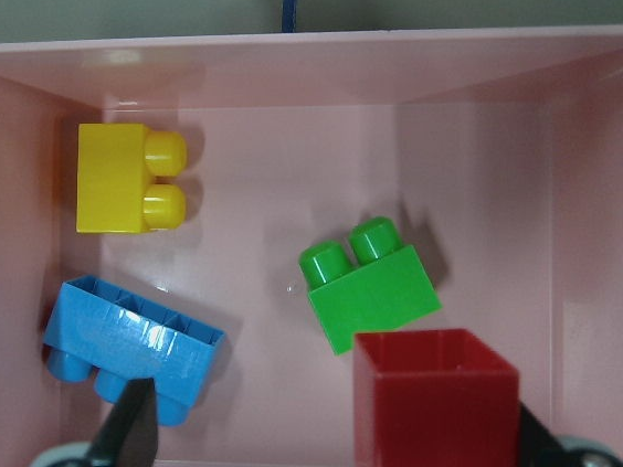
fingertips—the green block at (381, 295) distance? 12.4cm
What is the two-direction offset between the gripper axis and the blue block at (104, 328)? left: 10.6cm; down: 2.4cm
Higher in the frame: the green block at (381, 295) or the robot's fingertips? the green block at (381, 295)
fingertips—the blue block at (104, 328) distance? 16.5cm
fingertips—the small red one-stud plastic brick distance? 4.5cm
